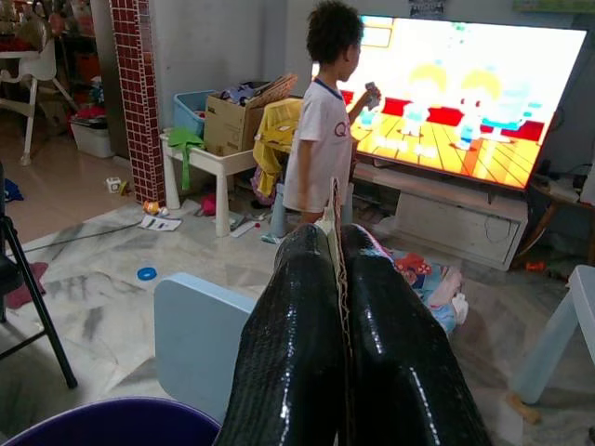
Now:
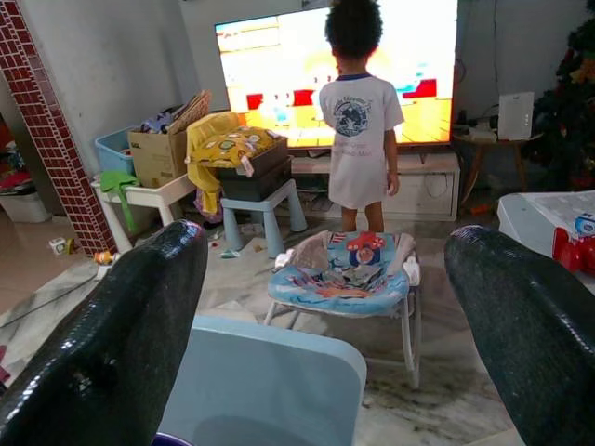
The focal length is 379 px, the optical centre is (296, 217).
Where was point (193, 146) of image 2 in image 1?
[267, 125]
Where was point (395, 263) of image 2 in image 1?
[441, 295]
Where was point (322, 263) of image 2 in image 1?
hidden
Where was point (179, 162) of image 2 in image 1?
[249, 137]
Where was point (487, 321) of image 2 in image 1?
on the gripper
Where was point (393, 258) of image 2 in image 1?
[437, 289]
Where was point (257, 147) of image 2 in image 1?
hidden
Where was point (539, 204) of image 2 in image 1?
out of view
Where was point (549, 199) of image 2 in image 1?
out of view
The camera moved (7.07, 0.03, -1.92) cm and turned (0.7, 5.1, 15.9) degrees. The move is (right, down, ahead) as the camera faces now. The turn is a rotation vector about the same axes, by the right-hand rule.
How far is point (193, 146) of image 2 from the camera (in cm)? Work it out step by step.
Same point in image 1: (267, 125)
Lens distortion: small
Corrected for the turn = (267, 125) rotated by (-0.7, -5.1, -15.9) degrees = (209, 145)
Shift in x = 209 − 193 = 16 px
Pixels from centre = 209 − 296 = -87 px
Depth = (focal length × move right − pixels from centre × move ahead) / shift = (379 × 7.07 − (-87) × (-1.92)) / 16 = (2679.53 − 167.04) / 16 = 2512.49 / 16 = 157.0 cm
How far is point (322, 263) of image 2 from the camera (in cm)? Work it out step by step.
Same point in image 1: hidden, so can't triangulate
Depth ≈ 129.5 cm
